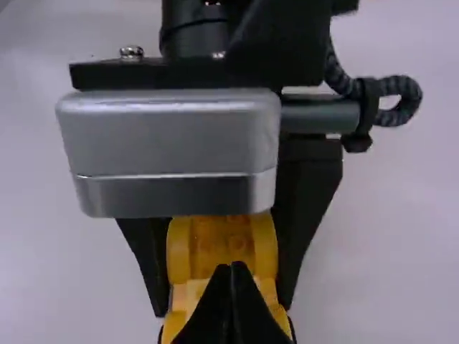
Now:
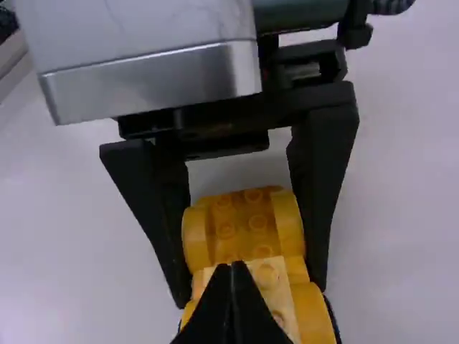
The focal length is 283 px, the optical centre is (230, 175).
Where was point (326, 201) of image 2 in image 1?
[302, 238]
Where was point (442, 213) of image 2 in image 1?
[395, 246]
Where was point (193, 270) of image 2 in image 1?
[173, 282]
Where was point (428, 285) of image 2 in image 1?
[372, 310]
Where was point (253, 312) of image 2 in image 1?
on the gripper
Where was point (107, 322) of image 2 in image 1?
[83, 317]
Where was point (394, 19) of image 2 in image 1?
[387, 39]
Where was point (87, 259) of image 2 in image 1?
[63, 252]
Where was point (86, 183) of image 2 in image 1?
[64, 168]
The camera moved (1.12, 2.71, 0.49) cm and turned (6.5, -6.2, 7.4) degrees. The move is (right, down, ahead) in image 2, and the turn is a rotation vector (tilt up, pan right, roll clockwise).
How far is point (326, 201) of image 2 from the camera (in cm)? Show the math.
Match in image 1: (302, 238)
Lens distortion: small
With the camera's turn undone = (302, 238) rotated by (-6.5, 6.2, -7.4) degrees = (349, 263)
Parallax in y = 263 - 201 = 62 px
Pixels from centre = 263 - 175 = 88 px
Depth = (focal length * move down - pixels from centre * move ahead) / parallax = (283 * 2.71 - 88 * 0.49) / 62 = (766.93 - 43.12) / 62 = 723.81 / 62 = 11.7 cm
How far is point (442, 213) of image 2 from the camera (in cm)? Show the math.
Match in image 1: (395, 246)
Lens distortion: small
With the camera's turn undone = (395, 246) rotated by (-6.5, 6.2, -7.4) degrees = (457, 261)
Parallax in y = 261 - 213 = 48 px
Pixels from centre = 261 - 175 = 86 px
Depth = (focal length * move down - pixels from centre * move ahead) / parallax = (283 * 2.71 - 86 * 0.49) / 48 = (766.93 - 42.14) / 48 = 724.79 / 48 = 15.1 cm
